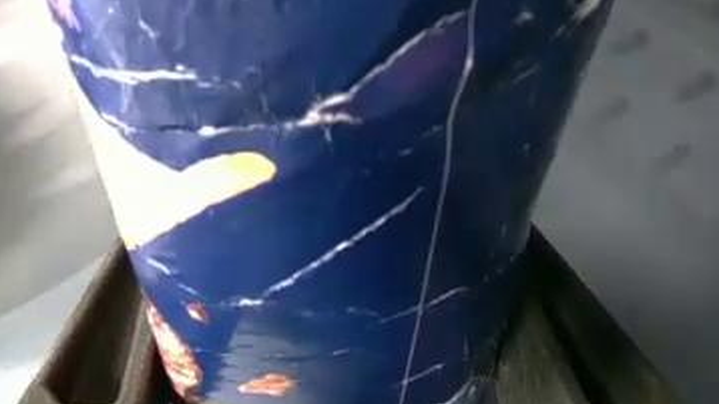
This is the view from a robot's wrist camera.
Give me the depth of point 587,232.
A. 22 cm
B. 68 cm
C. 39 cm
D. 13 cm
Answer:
A. 22 cm
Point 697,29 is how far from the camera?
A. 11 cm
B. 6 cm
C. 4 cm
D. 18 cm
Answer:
D. 18 cm
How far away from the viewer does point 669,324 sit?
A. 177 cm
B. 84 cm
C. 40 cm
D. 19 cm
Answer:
D. 19 cm
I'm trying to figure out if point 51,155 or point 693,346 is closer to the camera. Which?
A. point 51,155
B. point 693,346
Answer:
B. point 693,346
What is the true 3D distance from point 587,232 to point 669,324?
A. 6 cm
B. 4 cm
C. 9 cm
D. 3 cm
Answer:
B. 4 cm
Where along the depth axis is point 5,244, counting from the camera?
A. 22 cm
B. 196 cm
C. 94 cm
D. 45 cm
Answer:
A. 22 cm
